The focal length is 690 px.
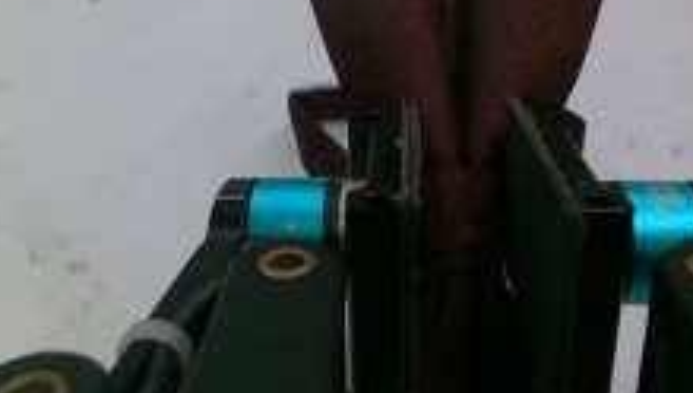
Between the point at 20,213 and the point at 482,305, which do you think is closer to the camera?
the point at 482,305

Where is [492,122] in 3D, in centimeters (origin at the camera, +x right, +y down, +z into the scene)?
(2.5, -1.3, 11.7)

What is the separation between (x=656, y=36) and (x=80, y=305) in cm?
22.1

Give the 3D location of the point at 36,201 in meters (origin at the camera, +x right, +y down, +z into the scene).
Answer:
(-0.097, 0.001, 0.223)

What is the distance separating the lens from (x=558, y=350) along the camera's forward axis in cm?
8.3

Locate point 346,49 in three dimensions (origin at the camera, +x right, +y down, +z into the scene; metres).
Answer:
(0.000, -0.030, 0.140)

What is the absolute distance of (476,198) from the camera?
11.4 centimetres

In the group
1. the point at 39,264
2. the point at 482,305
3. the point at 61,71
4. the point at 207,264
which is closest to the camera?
the point at 207,264

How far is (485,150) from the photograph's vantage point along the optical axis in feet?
0.381

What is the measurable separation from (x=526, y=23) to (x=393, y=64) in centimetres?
2.6

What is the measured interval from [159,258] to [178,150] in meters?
0.043

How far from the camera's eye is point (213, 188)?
0.726 ft

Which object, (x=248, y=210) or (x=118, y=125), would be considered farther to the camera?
(x=118, y=125)

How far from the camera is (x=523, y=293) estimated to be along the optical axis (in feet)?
0.316

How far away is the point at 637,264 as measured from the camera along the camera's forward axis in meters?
0.080

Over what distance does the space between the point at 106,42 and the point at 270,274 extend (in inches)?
9.08

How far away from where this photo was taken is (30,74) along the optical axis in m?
0.265

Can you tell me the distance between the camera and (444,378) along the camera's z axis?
0.108 m

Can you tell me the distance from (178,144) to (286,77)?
0.153 feet

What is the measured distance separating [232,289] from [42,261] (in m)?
0.158

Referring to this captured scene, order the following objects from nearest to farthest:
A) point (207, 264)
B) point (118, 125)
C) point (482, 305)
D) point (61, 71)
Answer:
point (207, 264)
point (482, 305)
point (118, 125)
point (61, 71)

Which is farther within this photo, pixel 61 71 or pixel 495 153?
pixel 61 71

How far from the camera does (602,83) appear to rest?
9.38 inches
